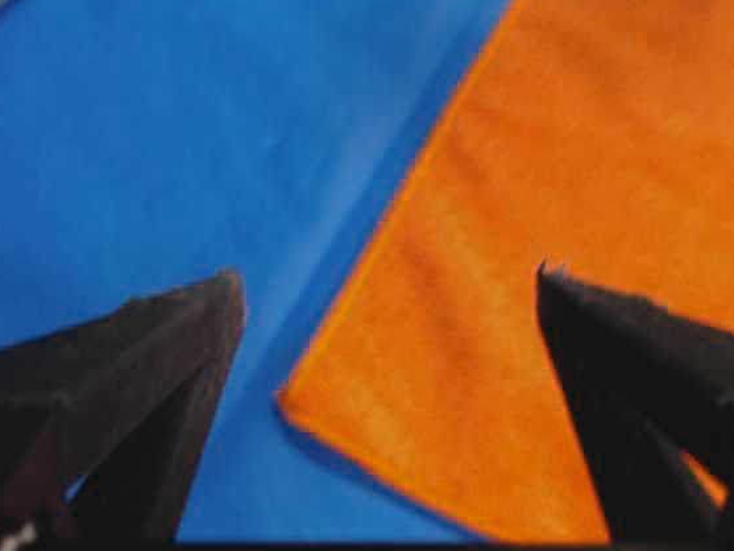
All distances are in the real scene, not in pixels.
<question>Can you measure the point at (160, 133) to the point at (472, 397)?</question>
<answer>0.157 metres</answer>
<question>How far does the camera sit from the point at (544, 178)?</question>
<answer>0.329 metres</answer>
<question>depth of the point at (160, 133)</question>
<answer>0.325 metres</answer>
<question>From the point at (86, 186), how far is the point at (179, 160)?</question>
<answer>0.036 metres</answer>
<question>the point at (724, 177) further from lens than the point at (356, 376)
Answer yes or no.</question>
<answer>yes</answer>
